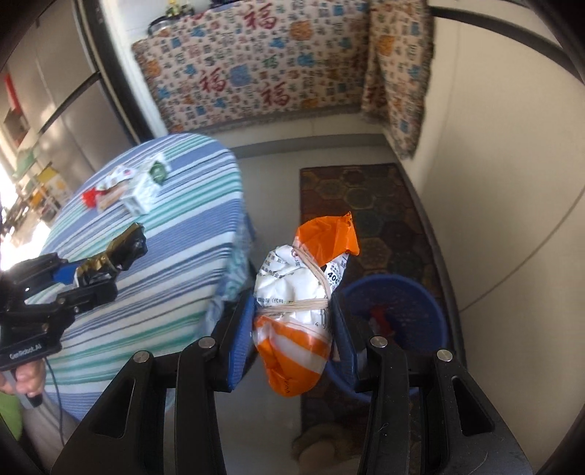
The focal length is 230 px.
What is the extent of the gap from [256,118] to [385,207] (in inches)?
26.47

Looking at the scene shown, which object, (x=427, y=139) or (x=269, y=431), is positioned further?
(x=427, y=139)

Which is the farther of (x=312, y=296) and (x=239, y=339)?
(x=312, y=296)

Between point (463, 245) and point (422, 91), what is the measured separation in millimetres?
474

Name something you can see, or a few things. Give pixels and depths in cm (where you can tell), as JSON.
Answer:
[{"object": "orange-and-white plastic bag", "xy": [299, 292], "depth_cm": 10.3}, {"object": "grey fridge", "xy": [54, 91]}, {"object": "white cabinet wall", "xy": [494, 182]}, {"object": "blue bin", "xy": [402, 303], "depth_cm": 47.0}, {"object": "dark patterned rug", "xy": [369, 204], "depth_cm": 85.6}]

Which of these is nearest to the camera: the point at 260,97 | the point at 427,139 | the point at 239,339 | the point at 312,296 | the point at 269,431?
the point at 239,339

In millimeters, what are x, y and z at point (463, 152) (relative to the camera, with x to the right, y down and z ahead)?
(434, -225, 407)

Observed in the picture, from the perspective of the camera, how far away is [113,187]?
339mm

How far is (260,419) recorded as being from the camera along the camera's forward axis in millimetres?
516

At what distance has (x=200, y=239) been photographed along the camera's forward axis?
0.894ft

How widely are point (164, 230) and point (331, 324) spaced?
282mm

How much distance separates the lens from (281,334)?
9.7 cm

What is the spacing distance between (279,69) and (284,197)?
1.792 ft

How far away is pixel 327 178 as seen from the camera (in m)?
0.97

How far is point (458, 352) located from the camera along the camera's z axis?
0.48 meters

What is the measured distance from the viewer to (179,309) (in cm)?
22.2

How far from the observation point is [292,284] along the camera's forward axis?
0.345ft

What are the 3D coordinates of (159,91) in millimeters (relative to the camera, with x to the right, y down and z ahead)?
(-576, -668, 707)
